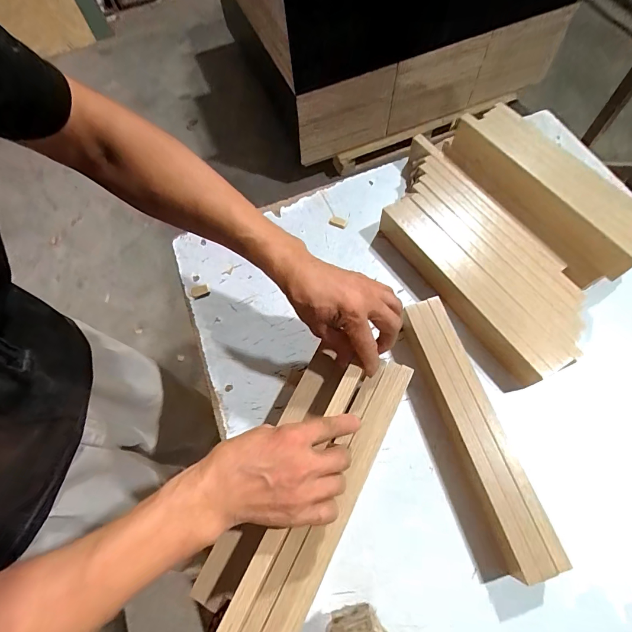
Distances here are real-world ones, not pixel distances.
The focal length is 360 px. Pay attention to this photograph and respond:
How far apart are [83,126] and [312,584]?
481mm

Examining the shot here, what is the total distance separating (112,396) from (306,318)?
1.253ft

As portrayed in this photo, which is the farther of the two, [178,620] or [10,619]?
[178,620]

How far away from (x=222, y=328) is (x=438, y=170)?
1.337 ft

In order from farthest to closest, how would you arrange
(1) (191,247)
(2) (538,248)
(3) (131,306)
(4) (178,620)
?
1. (3) (131,306)
2. (4) (178,620)
3. (1) (191,247)
4. (2) (538,248)

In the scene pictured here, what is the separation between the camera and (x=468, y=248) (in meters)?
0.50

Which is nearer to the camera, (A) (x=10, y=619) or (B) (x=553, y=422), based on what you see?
(A) (x=10, y=619)

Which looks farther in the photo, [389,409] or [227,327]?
[227,327]

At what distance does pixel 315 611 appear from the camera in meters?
0.37

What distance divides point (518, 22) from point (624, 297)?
1.36 m

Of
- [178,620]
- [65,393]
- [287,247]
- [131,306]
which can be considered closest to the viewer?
[287,247]

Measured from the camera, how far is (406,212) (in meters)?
0.53

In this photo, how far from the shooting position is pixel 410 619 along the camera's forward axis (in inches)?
14.28

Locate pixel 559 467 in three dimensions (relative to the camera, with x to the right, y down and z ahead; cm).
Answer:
(28.3, 17.6, 41.8)

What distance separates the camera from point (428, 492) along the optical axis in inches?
16.32

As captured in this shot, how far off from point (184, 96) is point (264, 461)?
2482mm

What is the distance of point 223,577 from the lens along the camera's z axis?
349 millimetres

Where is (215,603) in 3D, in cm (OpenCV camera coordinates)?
(-9.5, 27.1, 33.9)

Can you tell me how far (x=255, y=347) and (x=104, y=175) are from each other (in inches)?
10.49

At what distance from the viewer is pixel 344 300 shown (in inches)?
13.98

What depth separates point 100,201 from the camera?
1.90 meters

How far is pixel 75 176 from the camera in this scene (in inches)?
73.24

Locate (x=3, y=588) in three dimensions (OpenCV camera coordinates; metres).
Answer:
(-0.208, 0.182, 0.240)
